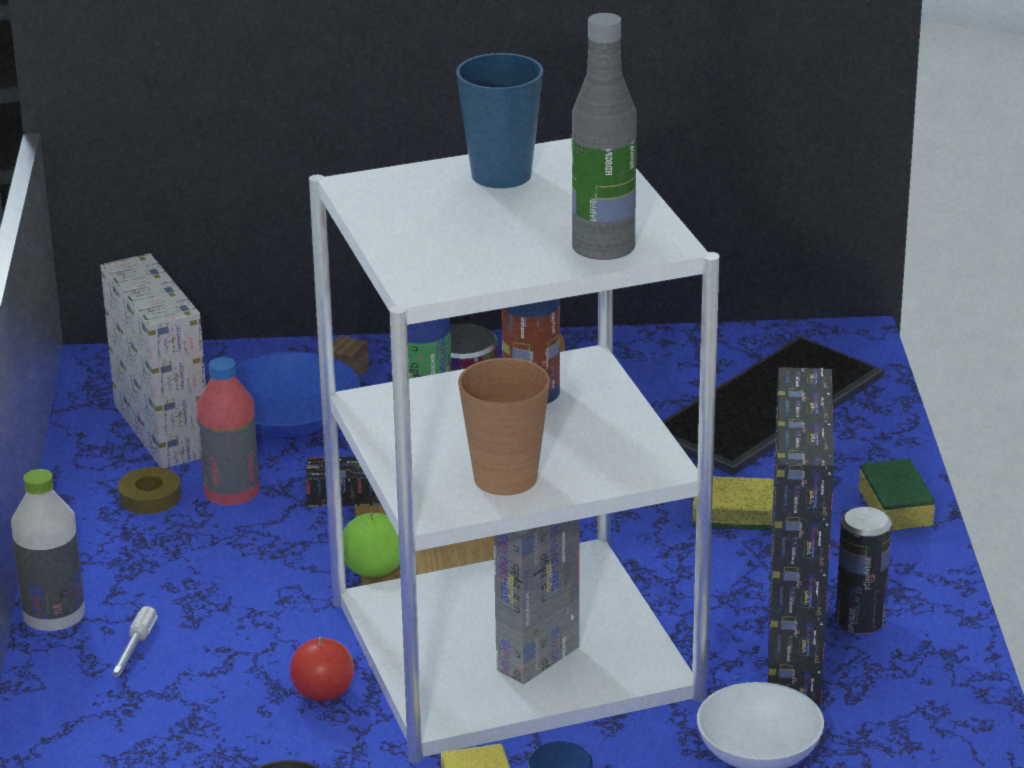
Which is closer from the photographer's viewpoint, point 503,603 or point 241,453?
point 503,603

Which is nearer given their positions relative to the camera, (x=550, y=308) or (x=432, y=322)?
(x=550, y=308)

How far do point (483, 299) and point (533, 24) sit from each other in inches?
33.96

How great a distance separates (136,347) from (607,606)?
0.662 meters

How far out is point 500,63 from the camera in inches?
107.77

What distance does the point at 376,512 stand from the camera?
3.174 m

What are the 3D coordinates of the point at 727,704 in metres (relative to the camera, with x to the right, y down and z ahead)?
(0.219, 0.326, 2.814)

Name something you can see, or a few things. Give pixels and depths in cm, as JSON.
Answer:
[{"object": "bottle", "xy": [227, 437], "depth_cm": 314.6}, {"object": "keyboard", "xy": [757, 402], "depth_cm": 334.5}]

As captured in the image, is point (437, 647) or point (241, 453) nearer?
point (437, 647)

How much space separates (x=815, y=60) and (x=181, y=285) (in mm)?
840

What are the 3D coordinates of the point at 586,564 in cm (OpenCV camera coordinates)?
(8.2, 19.9, 304.7)

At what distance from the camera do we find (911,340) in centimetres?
490.5

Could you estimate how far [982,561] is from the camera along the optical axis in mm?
4303

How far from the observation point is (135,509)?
3177 mm

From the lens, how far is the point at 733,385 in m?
3.378

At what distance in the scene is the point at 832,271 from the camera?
11.553ft

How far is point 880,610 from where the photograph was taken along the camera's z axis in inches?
115.87

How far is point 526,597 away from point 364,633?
22.2cm
